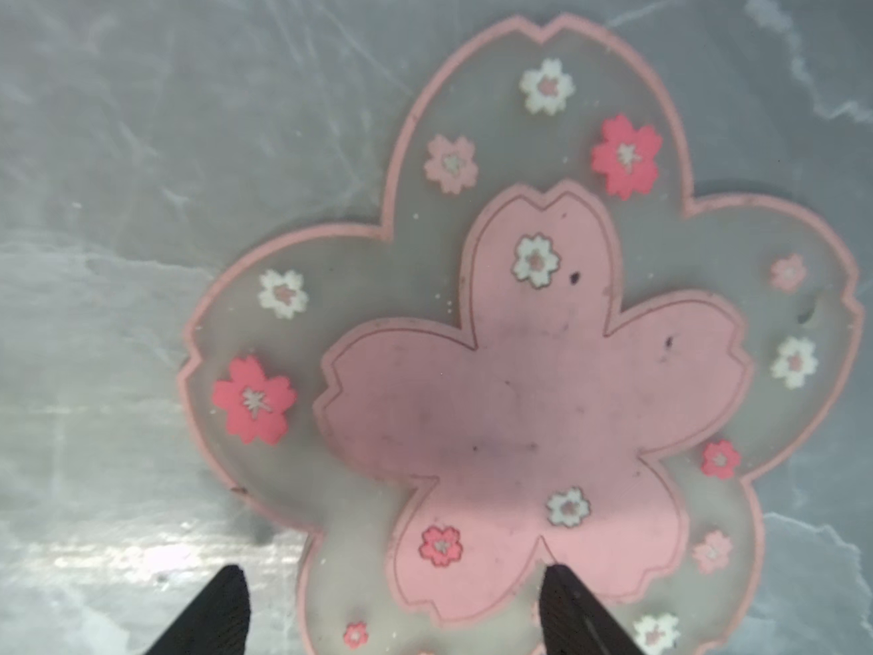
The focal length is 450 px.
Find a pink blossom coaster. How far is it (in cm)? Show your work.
Location: (508, 382)
Endpoints: (300, 622), (748, 194)
Size in pixels = √((748 − 300)² + (622 − 194)²) = 620 px
Physical size ≈ 14.0 cm
Depth = focal length × physical size ÷ size in pixels = 450 × 14.0 ÷ 620 = 10.2 cm
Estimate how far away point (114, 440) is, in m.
0.098
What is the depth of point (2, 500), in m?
0.098
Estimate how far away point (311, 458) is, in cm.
10.2
